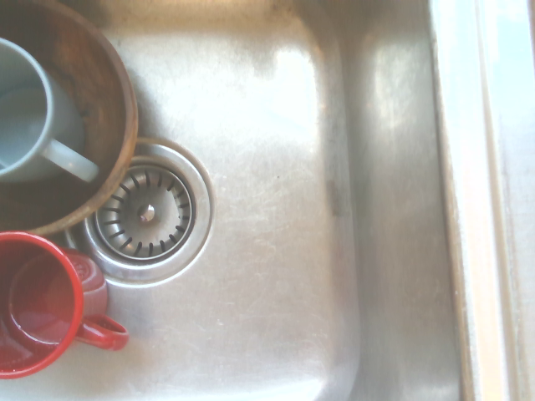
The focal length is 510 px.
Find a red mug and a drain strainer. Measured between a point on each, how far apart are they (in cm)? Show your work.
Red mug: pixel (53, 287), depth ≈ 37.2 cm
Drain strainer: pixel (144, 221), depth ≈ 40.3 cm
Offset across the image ≈ 7.4 cm
Depth offset = 40.3 - 37.2 = 3.1 cm
Distance = sqrt(offset across the image^2 + depth offset^2) = sqrt(7.4^2 + 3.1^2) = 8.0 cm
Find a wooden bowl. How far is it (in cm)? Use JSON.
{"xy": [69, 48], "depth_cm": 37.4}
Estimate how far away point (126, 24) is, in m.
0.411
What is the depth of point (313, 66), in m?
0.409
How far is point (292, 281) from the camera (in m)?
0.394
